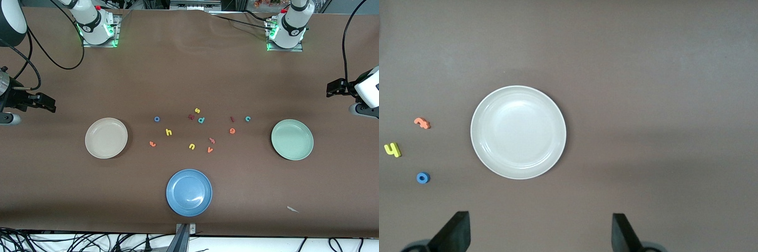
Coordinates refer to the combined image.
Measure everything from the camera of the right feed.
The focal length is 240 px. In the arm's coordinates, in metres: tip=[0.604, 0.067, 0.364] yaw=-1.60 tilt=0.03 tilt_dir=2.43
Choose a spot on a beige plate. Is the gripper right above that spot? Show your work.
Beige plate: at (518, 132)
Spot straight below the gripper: (556, 134)
Gap right in the picture ~ -0.081 m
Gap up in the picture ~ 0.005 m
Picture right, in the arm's axes = (cos(yaw), sin(yaw)) = (cos(-1.60), sin(-1.60)) = (-0.029, -1.000)
Picture up, in the arm's axes = (-sin(yaw), cos(yaw)) = (1.000, -0.029)
Move = gap right * picture right + gap up * picture up = -0.081 * (-0.029, -1.000) + 0.005 * (1.000, -0.029) = (0.007, 0.081) m
Target = tip + move = (0.604, 0.067) + (0.007, 0.081) = (0.611, 0.148) m
Length of the move = sqrt(0.007**2 + 0.081**2) = 0.081 m
Lined up (within 0.02 m)? 0.081 >= 0.02, so no
